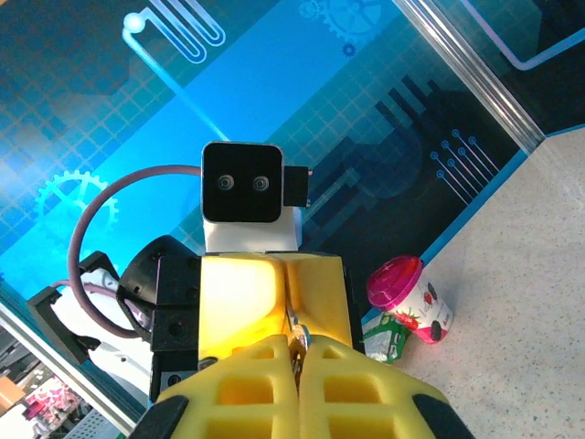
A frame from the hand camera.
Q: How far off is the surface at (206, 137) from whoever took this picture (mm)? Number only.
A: 732
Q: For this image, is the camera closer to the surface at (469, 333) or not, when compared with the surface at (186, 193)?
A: Yes.
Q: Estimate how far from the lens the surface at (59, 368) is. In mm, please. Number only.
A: 652
